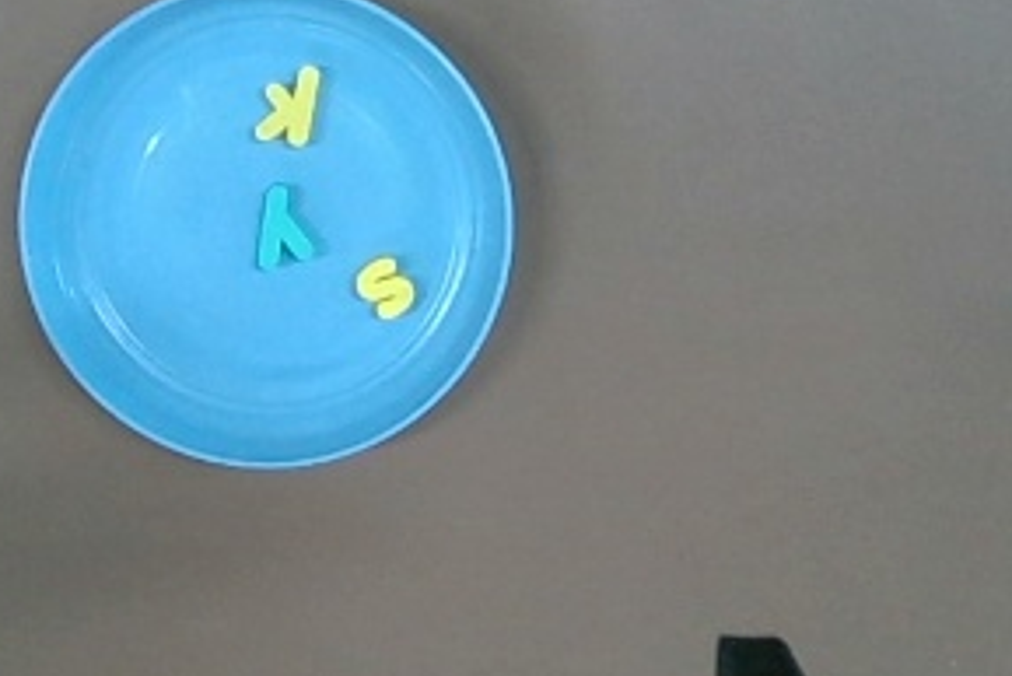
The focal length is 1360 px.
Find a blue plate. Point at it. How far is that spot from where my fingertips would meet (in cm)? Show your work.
Where the fingertips would meet: pixel (321, 668), depth ≈ 16.4 cm
Blue plate: pixel (117, 316), depth ≈ 56.2 cm
Ahead = object depth - fingertip depth = 56.2 - 16.4 = 39.8 cm
Right of the fingertips ≈ -10.9 cm
Down from the fingertips ≈ 0.5 cm
Distance = √(ahead² + right² + down²) = √(39.8² + (-10.9)² + 0.5²) = 41.3 cm
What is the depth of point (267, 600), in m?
0.581
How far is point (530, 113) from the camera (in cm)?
56.4
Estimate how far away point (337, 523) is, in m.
0.578
